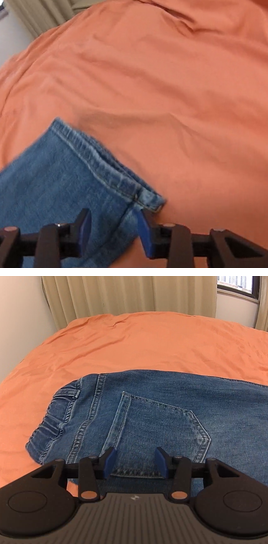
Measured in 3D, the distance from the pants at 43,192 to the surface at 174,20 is 33.7 centimetres.
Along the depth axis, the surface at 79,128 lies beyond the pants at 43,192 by 4.4 centimetres.
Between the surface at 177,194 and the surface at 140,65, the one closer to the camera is the surface at 177,194.
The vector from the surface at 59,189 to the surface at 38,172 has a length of 4.2 centimetres.
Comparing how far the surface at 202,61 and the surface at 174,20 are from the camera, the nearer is the surface at 202,61.
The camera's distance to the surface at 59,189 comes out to 21.8 centimetres.
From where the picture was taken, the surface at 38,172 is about 24.0 centimetres away.
